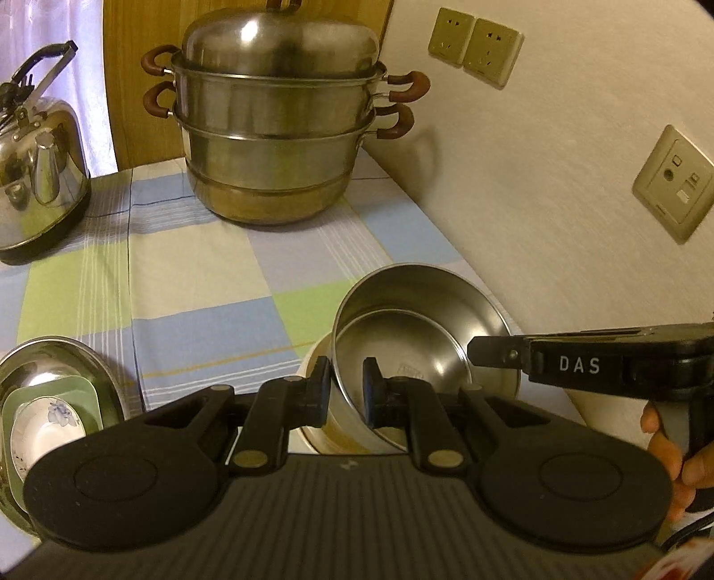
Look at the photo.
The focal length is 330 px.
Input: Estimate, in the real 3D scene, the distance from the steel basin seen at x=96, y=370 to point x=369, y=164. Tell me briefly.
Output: Looks like 568 mm.
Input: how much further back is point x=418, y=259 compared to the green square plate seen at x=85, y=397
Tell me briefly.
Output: Roughly 230 mm.
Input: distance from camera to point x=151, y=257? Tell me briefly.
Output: Depth: 376 mm.
